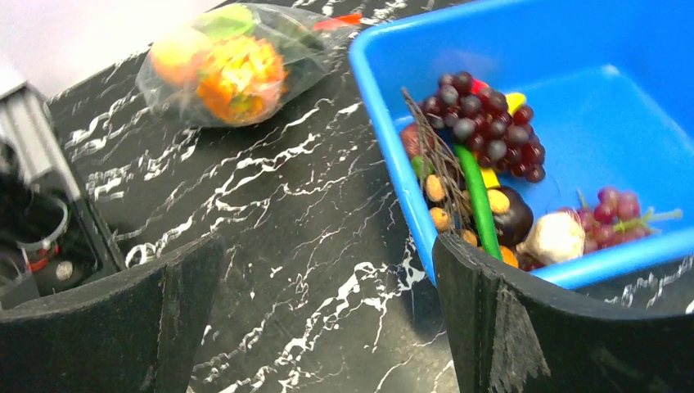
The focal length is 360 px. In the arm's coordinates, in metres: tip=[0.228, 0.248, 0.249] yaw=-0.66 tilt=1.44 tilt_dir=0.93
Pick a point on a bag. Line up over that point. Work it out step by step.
Bag: pixel (230, 65)
Where the gripper would land: (364, 344)
Gap right in the picture: about -0.135 m
Gap up in the picture: about 0.284 m
Picture right, in the arm's axes = (cos(yaw), sin(yaw)) = (cos(-0.66), sin(-0.66)) = (0.790, -0.613)
Picture up, in the arm's axes = (-sin(yaw), cos(yaw)) = (0.613, 0.790)
Move = gap right * picture right + gap up * picture up = -0.135 * (0.790, -0.613) + 0.284 * (0.613, 0.790) = (0.067, 0.307) m
Target = tip + move = (0.228, 0.248) + (0.067, 0.307) = (0.295, 0.555) m
Distance to move = sqrt(0.067^2 + 0.307^2) = 0.314 m
Lined up to begin with (within 0.02 m)? 0.314 >= 0.02, so no
